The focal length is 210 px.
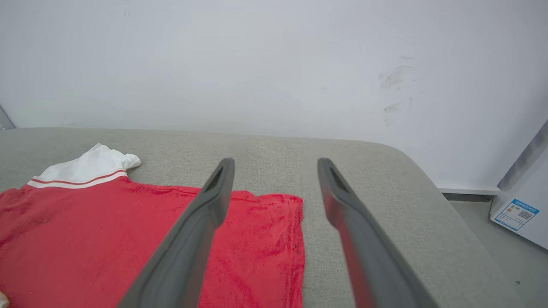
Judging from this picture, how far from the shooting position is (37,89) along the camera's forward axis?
0.687 m

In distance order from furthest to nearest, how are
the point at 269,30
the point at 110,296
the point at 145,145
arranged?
the point at 269,30 > the point at 145,145 > the point at 110,296

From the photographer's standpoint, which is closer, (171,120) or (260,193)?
(260,193)

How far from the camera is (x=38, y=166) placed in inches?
14.62

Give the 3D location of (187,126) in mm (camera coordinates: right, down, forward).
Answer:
(-293, -87, 719)

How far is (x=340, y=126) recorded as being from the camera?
67.9cm

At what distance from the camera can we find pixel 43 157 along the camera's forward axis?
396 millimetres

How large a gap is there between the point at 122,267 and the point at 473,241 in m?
0.457

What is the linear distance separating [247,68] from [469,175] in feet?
2.866

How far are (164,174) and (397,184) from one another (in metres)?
0.410

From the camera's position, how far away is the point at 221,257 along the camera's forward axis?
0.240m

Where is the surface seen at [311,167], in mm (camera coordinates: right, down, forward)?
(73, 28, 394)

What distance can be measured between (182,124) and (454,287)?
2.470 ft

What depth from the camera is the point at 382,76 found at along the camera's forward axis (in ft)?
1.911

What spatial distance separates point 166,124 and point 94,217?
497 mm

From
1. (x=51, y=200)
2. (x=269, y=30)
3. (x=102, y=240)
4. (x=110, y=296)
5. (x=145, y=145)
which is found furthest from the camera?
(x=269, y=30)

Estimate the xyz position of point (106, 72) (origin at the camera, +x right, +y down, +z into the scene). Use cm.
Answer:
(-51.6, -24.6, 63.5)

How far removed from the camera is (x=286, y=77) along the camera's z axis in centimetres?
60.5

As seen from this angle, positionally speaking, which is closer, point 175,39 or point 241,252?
point 241,252

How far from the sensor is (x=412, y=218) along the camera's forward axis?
0.307m

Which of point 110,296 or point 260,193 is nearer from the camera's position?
point 110,296

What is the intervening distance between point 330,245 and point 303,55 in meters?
0.487

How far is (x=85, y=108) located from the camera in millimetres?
714
